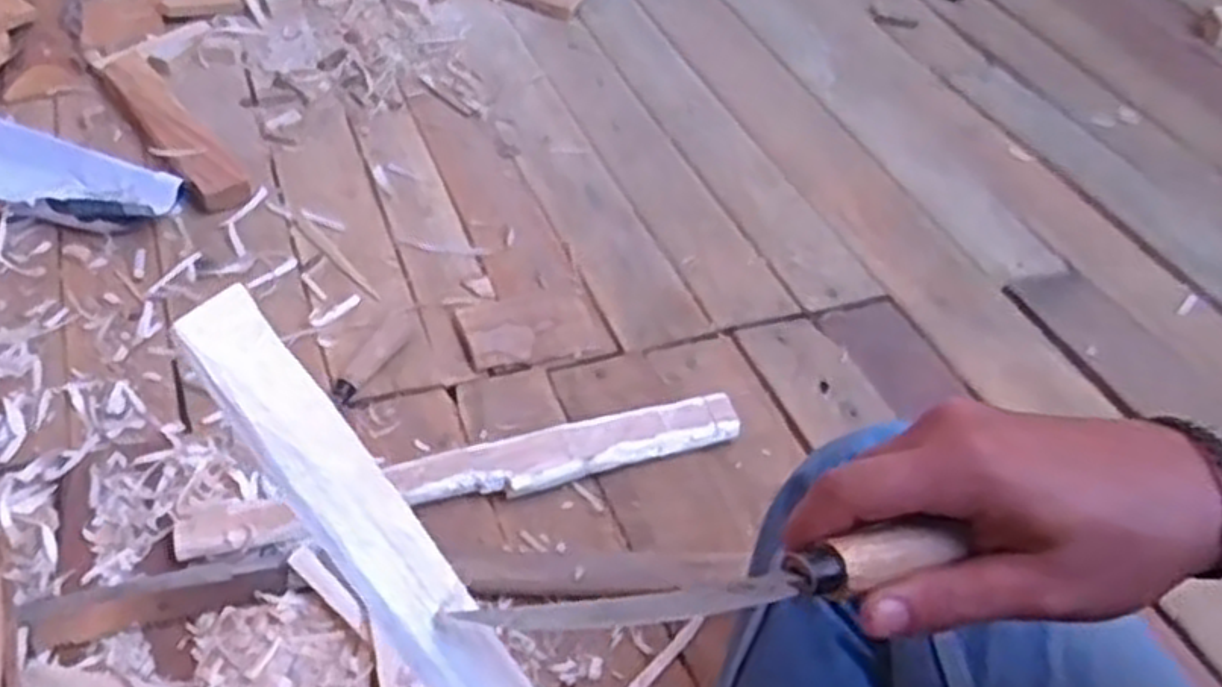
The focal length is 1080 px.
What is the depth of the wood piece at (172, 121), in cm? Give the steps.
Opposite edges: (105, 57), (236, 208)
True size ~ 21.3 cm
Apparent size = sqrt((236 - 105)**2 + (208 - 57)**2) = 200 px
Distance = focal length * true size / apparent size = 1080 * 21.3 / 200 = 115.0 cm
